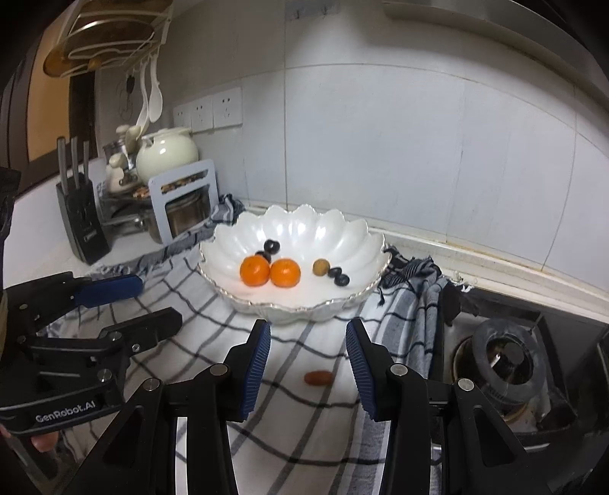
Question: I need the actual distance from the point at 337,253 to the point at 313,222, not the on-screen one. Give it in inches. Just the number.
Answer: 3

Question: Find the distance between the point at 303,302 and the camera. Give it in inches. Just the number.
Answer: 13

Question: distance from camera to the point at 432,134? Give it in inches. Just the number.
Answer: 12

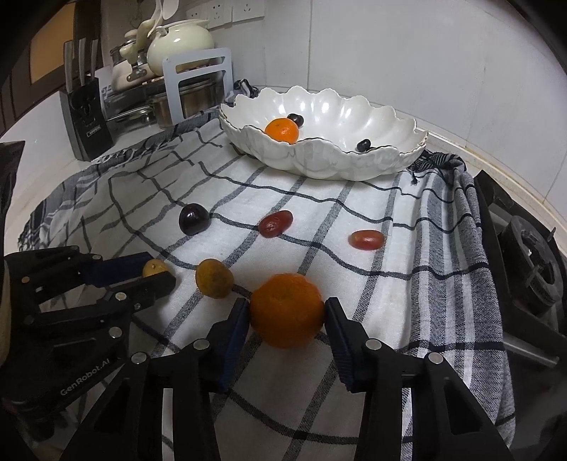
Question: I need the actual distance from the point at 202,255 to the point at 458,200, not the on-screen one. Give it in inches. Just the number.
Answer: 11

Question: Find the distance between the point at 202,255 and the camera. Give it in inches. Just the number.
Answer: 7

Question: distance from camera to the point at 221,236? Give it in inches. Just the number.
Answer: 7

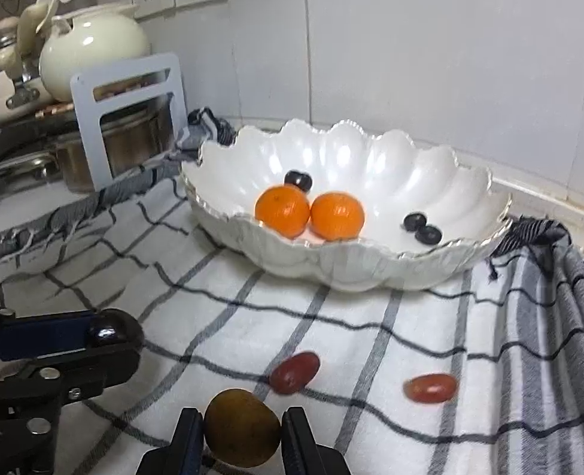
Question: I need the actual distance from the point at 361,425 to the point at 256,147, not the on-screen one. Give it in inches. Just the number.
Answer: 12

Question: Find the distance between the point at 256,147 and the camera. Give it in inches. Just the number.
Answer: 16

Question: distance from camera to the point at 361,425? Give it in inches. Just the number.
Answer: 7

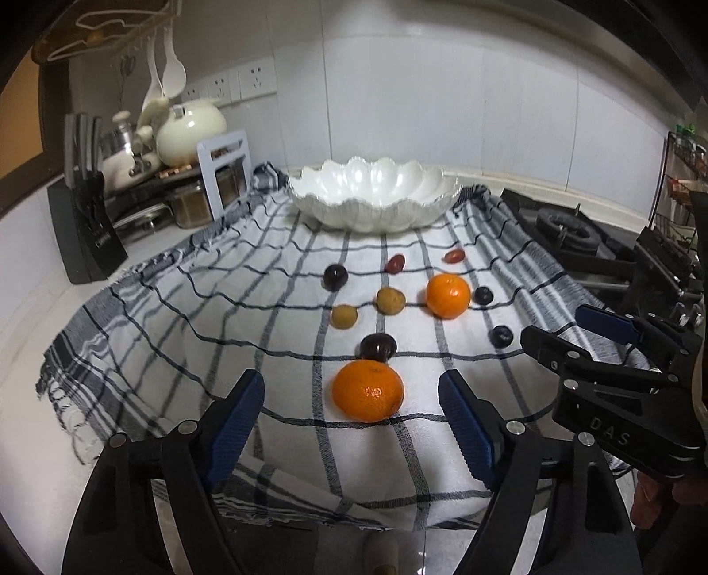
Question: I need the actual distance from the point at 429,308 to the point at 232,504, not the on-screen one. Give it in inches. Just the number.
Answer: 9

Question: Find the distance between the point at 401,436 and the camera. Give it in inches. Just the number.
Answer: 7

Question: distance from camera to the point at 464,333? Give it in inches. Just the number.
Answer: 9

